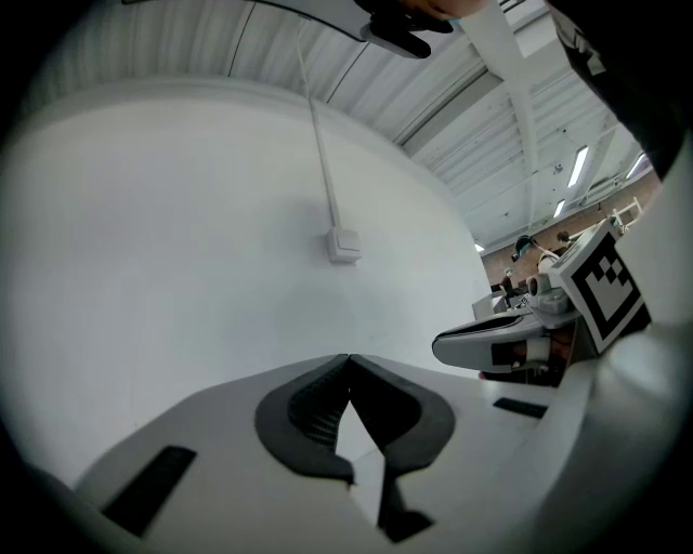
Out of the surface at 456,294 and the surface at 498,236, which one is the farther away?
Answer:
surface at 498,236
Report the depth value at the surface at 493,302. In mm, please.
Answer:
971
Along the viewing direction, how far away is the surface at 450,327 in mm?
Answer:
694
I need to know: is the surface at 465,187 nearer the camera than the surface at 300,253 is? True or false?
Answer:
False.
